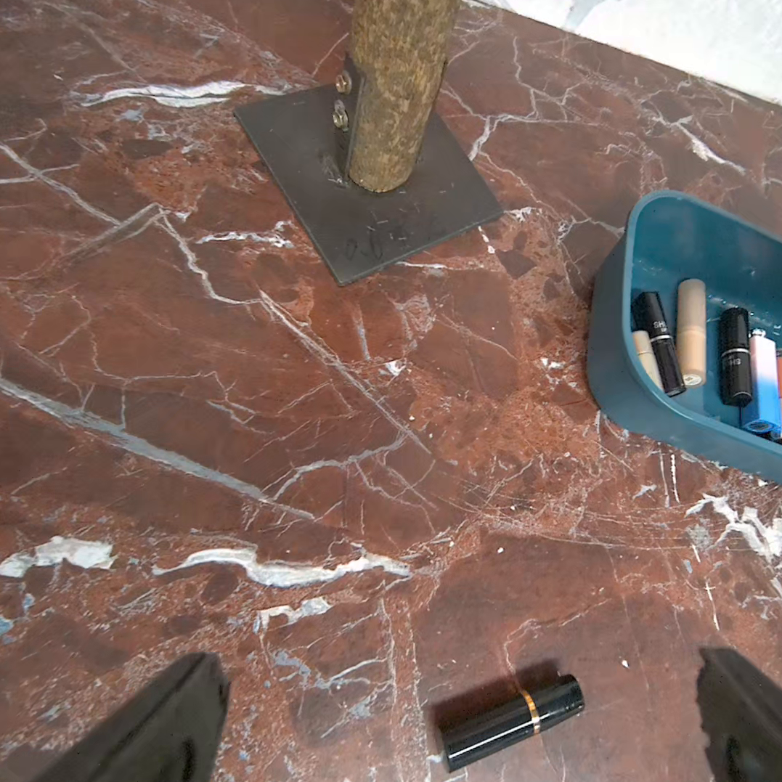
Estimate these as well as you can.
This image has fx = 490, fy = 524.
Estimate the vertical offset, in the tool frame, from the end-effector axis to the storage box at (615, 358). 2.7 centimeters down.
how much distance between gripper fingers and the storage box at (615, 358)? About 24.1 centimeters.
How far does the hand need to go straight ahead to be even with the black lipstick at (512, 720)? About 8.9 centimeters.
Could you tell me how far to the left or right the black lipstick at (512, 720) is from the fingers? 2.8 centimeters to the right.
